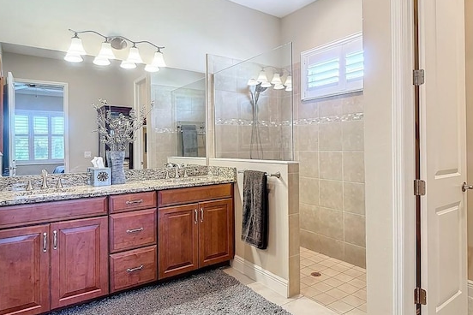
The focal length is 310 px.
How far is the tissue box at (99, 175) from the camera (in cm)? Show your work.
Edge pixels: (89, 176), (111, 176)
Actual size ≈ 18.7 cm
Size in pixels = 111 − 89 = 22 px
Depth = focal length × actual size ÷ size in pixels = 310 × 18.7 ÷ 22 = 263.5 cm
